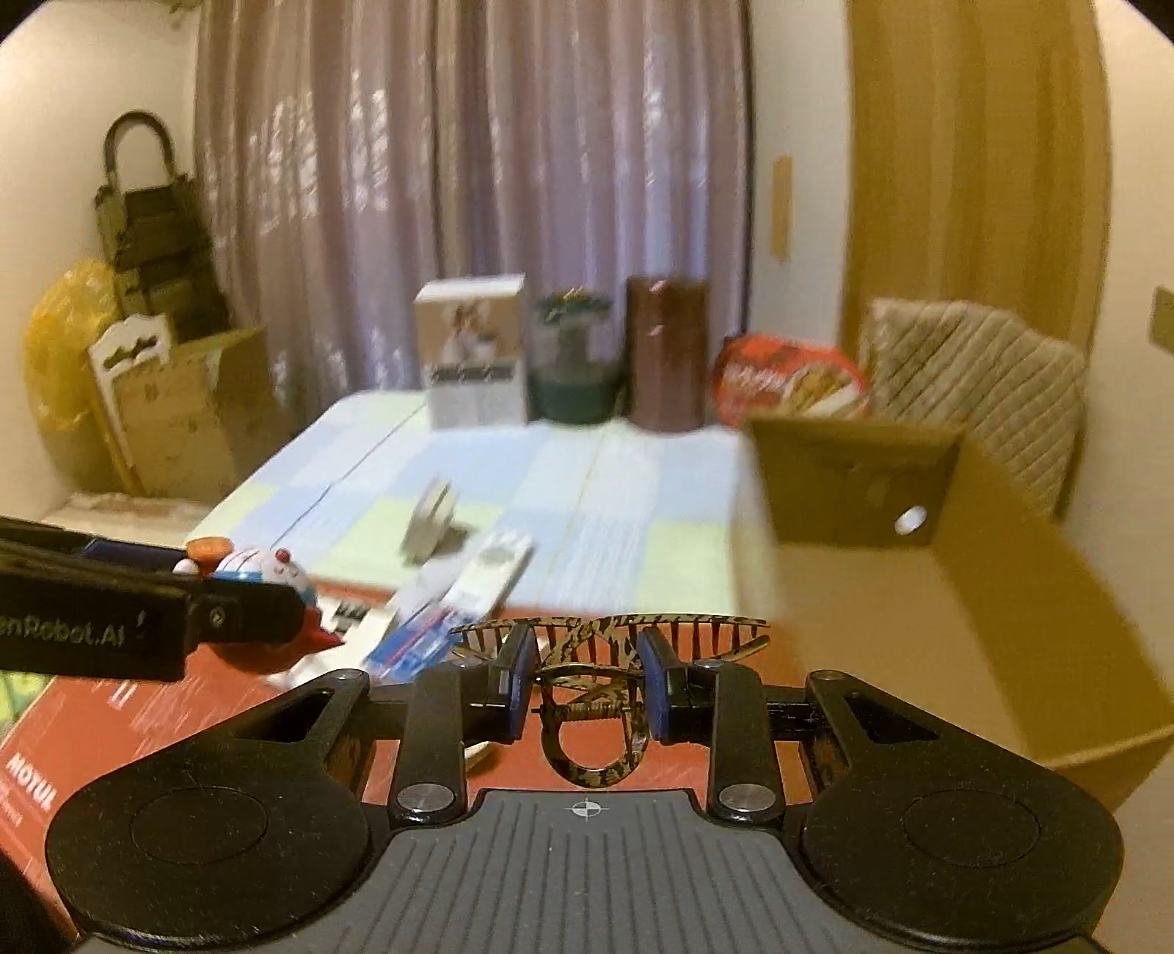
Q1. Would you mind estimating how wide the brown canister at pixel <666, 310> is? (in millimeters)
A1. ~100 mm

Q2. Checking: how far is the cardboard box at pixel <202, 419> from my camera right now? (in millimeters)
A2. ~1053 mm

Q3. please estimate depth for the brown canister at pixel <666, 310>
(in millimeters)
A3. ~624 mm

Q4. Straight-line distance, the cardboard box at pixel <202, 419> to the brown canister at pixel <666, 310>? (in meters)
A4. ~1.08 m

